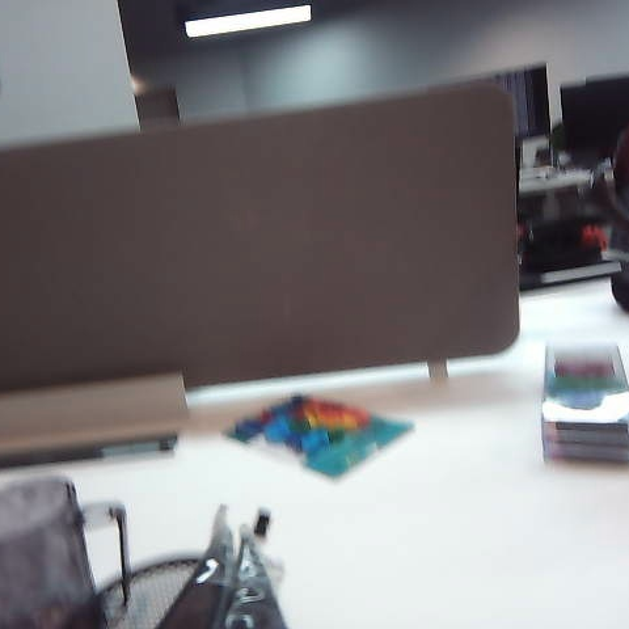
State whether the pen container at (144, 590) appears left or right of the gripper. Aligning the TCP with the pen container at (144, 590) requires a shift to the left.
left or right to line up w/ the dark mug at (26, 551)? To bring the tool in line with the dark mug at (26, 551), nudge it left.
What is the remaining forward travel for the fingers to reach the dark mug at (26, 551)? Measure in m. Along where the gripper points, the separation between its tips and the dark mug at (26, 551) is 0.160 m.
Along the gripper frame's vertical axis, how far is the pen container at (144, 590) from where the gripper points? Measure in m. The up/down move of the end effector in its own frame that lines it up with the pen container at (144, 590) is 0.292 m down.
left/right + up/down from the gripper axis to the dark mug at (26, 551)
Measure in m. Aligning the claw with the dark mug at (26, 551) in the gripper's own frame takes 0.147 m left and 0.219 m down.
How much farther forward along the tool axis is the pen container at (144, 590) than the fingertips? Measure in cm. Ignoring sideways offset, the pen container at (144, 590) is ahead of the fingertips along the approach axis by 18.4 cm.
